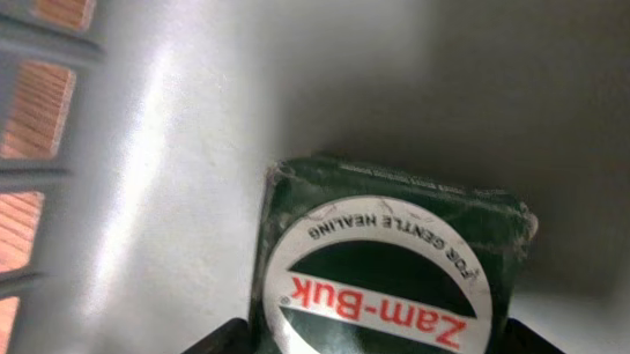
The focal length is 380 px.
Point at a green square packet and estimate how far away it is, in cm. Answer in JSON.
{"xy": [391, 255], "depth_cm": 8.4}
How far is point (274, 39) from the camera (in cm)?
10.7
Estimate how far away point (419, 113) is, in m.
0.10
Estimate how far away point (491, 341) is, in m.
0.08
